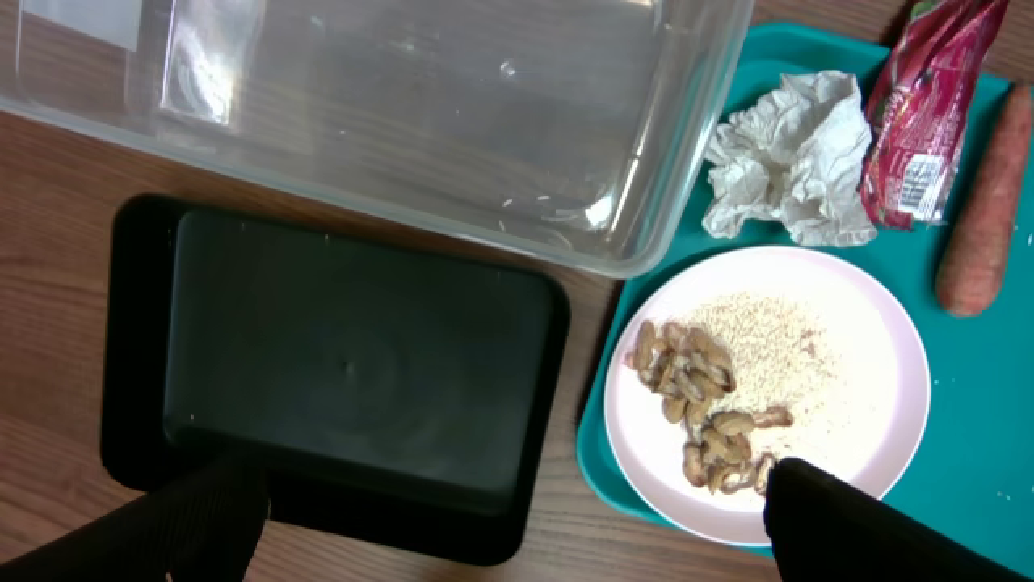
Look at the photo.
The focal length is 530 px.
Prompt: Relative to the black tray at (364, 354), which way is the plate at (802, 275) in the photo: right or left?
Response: right

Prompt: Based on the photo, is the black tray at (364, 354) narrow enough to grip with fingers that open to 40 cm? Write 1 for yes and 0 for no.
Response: 1

